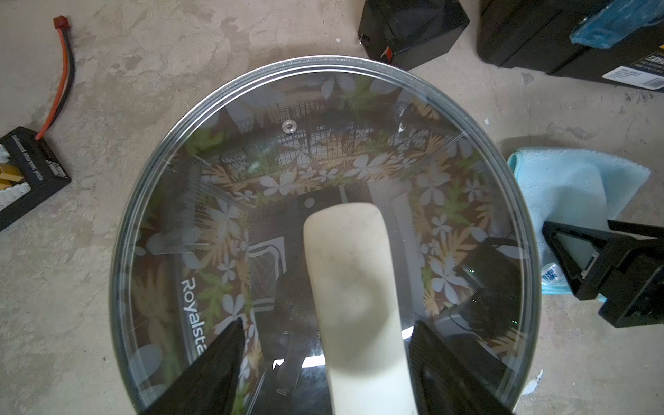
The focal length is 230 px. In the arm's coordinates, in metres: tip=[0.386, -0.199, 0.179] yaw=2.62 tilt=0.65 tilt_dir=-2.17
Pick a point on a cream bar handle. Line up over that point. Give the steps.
Cream bar handle: pixel (356, 273)
Spot straight below the gripper: (328, 325)
Gap right in the picture ≈ 0.013 m
Gap up in the picture ≈ 0.022 m
Picture right, in the arm's axes = (cos(yaw), sin(yaw)) = (cos(2.62), sin(2.62)) = (-0.867, 0.498)
Picture up, in the arm's axes = (-sin(yaw), cos(yaw)) = (-0.498, -0.867)
Move = gap right * picture right + gap up * picture up = 0.013 * (-0.867, 0.498) + 0.022 * (-0.498, -0.867) = (-0.022, -0.013) m
Target = tip + move = (0.386, -0.199) + (-0.022, -0.013) = (0.364, -0.212) m
Length of the move = sqrt((-0.022)^2 + (-0.013)^2) = 0.026 m
Lined up already (within 0.02 m)? 0.026 >= 0.02, so no
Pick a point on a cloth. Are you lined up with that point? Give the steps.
Cloth: pixel (574, 194)
Spot straight below the gripper: (328, 325)
Gap right in the picture ≈ 0.302 m
Gap up in the picture ≈ 0.093 m
Picture right, in the arm's axes = (cos(yaw), sin(yaw)) = (cos(2.62), sin(2.62)) = (-0.867, 0.498)
Picture up, in the arm's axes = (-sin(yaw), cos(yaw)) = (-0.498, -0.867)
Move = gap right * picture right + gap up * picture up = 0.302 * (-0.867, 0.498) + 0.093 * (-0.498, -0.867) = (-0.308, 0.070) m
Target = tip + move = (0.386, -0.199) + (-0.308, 0.070) = (0.078, -0.129) m
Length of the move = sqrt((-0.308)^2 + 0.070^2) = 0.316 m
Lined up (within 0.02 m)? 0.316 >= 0.02, so no
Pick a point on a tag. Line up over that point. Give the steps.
Tag: pixel (549, 277)
Spot straight below the gripper: (328, 325)
Gap right in the picture ≈ 0.259 m
Gap up in the picture ≈ 0.002 m
Picture right, in the arm's axes = (cos(yaw), sin(yaw)) = (cos(2.62), sin(2.62)) = (-0.867, 0.498)
Picture up, in the arm's axes = (-sin(yaw), cos(yaw)) = (-0.498, -0.867)
Move = gap right * picture right + gap up * picture up = 0.259 * (-0.867, 0.498) + 0.002 * (-0.498, -0.867) = (-0.226, 0.127) m
Target = tip + move = (0.386, -0.199) + (-0.226, 0.127) = (0.160, -0.072) m
Length of the move = sqrt((-0.226)^2 + 0.127^2) = 0.259 m
Lined up already (within 0.02 m)? 0.259 >= 0.02, so no
